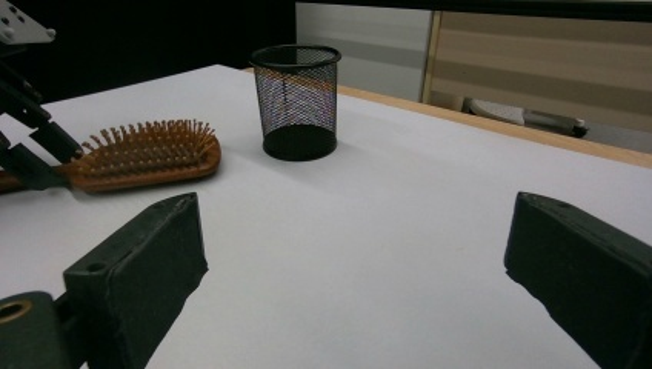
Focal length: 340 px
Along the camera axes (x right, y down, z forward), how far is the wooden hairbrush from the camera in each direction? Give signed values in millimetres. -162, -27, 305
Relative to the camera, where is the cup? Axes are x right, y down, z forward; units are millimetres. -25, -100, 288
